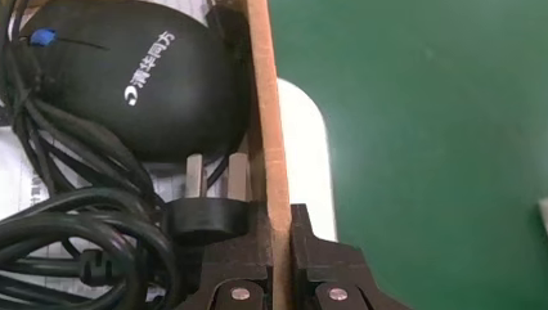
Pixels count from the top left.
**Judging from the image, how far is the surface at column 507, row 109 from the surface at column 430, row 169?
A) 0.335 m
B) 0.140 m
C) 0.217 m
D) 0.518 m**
C

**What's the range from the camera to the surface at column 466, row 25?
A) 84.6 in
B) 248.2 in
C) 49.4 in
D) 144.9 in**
C

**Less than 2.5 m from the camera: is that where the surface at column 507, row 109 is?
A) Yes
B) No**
A

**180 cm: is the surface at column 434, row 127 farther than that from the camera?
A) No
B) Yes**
A

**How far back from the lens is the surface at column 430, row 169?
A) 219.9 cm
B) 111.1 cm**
B

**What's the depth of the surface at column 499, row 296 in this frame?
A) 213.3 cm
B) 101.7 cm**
B

